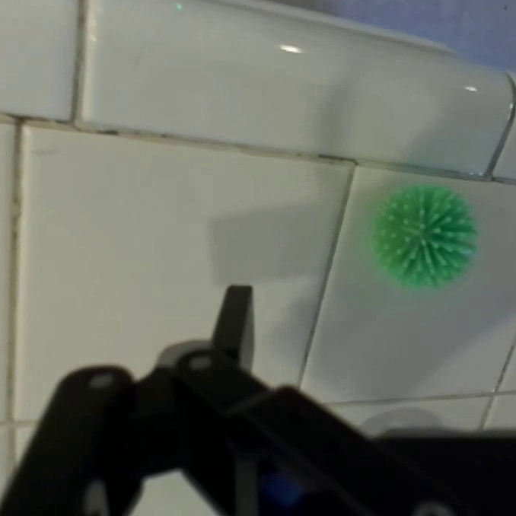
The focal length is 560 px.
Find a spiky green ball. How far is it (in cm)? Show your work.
Pixel: (425, 233)
Endpoints: (373, 236), (476, 236)
Size in the image = 476 − 373 = 103 px
Actual size ≈ 3.6 cm
Distance from the camera = focal length × actual size / size in the image = 560 × 3.6 / 103 = 19.6 cm
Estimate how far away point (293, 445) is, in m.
0.085
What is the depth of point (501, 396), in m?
0.290
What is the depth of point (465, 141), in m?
0.217
